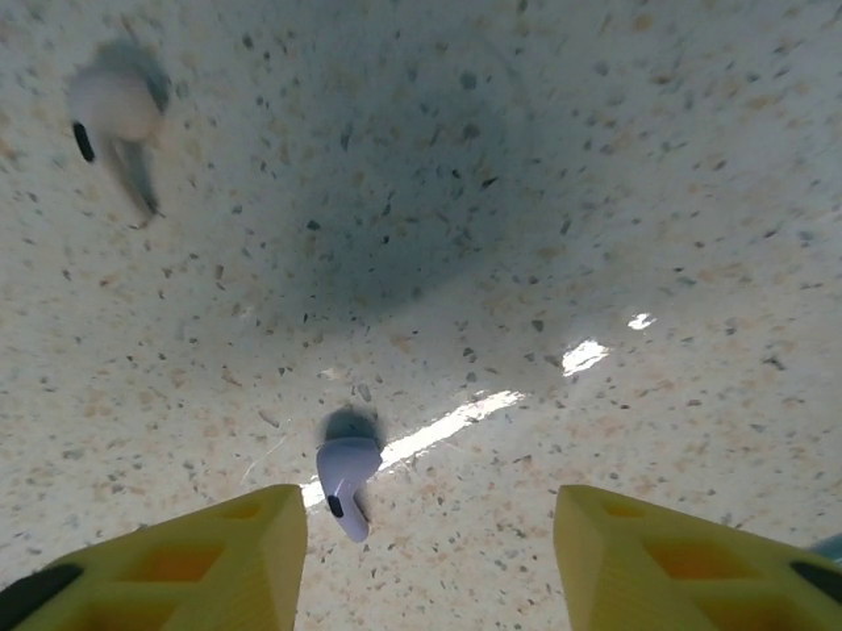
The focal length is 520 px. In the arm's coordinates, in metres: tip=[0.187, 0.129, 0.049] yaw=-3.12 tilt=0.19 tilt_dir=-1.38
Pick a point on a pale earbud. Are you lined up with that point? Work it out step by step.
Pale earbud: at (346, 460)
Where the gripper would land: (434, 414)
Error right in the image ≈ -0.021 m
Error up in the image ≈ -0.007 m
Image right, in the arm's axes = (cos(yaw), sin(yaw)) = (cos(-3.12), sin(-3.12)) = (-1.000, -0.022)
Image up, in the arm's axes = (-sin(yaw), cos(yaw)) = (0.022, -1.000)
Move = error right · image right + error up · image up = -0.021 · (-1.000, -0.022) + (-0.007) · (0.022, -1.000) = (0.021, 0.007) m
Target = tip + move = (0.187, 0.129) + (0.021, 0.007) = (0.208, 0.136) m
Length of the move = √(0.021² + 0.007²) = 0.022 m
Lined up (within 0.02 m)? 0.022 ≥ 0.02, so no
